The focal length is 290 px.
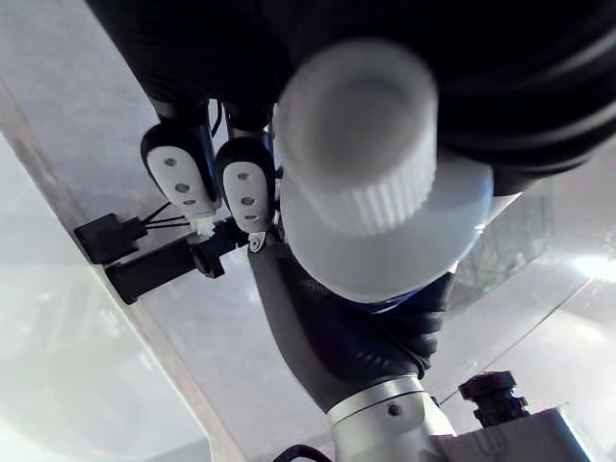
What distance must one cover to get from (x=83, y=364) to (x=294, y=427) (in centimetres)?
36.5

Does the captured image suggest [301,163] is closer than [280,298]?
Yes

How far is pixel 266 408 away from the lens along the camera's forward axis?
0.475 meters

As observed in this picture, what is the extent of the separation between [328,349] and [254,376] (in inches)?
16.17

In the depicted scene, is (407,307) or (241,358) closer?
(407,307)

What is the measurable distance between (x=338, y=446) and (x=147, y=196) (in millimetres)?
371

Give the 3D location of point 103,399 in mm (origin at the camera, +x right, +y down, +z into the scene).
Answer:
(-192, 144, 261)

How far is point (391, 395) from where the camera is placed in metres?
0.102

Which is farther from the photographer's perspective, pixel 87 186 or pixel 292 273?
pixel 87 186

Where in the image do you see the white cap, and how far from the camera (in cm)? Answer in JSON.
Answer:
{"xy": [358, 144], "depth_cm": 5.1}

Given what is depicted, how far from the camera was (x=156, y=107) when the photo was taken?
0.246 feet

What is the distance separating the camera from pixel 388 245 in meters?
0.066

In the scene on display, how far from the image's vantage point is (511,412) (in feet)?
0.271

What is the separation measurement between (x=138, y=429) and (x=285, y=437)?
287mm

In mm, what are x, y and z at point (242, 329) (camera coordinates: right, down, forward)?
(-114, 138, 444)

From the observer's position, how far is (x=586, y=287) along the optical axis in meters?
0.848

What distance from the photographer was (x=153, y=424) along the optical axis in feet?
0.943

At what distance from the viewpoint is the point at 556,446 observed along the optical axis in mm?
68
